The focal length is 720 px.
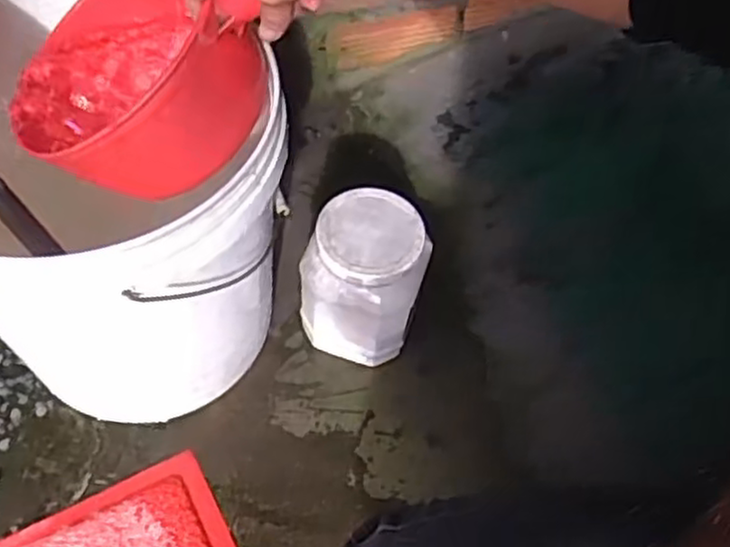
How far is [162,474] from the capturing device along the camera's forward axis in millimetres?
722

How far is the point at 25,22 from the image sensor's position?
2.022 feet

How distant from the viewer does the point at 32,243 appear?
0.566 meters

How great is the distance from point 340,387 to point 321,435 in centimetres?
5.9

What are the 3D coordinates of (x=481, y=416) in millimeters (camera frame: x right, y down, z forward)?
(123, 152, 764)

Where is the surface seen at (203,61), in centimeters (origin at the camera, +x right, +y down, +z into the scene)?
(-10.6, -14.0, 47.6)

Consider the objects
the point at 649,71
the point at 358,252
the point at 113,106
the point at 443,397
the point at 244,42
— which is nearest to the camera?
the point at 244,42

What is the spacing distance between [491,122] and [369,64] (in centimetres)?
18.8

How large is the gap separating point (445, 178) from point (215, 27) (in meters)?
0.501

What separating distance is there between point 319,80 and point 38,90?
19.01 inches

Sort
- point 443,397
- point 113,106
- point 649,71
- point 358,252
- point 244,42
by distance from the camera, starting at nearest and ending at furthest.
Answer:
point 244,42 → point 113,106 → point 358,252 → point 443,397 → point 649,71

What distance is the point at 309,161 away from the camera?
97.4cm

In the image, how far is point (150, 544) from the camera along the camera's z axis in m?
0.677

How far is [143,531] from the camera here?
0.683 meters

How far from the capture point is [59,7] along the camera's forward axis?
62.2 centimetres

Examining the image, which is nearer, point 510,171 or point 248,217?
point 248,217

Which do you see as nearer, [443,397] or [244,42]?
[244,42]

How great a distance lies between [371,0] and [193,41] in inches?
19.76

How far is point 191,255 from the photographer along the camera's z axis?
50.6 cm

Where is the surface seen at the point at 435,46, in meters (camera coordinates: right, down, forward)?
(0.098, -0.315, 0.999)

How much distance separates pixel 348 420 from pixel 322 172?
34.4 cm

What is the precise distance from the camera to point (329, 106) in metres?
1.010

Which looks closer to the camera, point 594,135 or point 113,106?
point 113,106
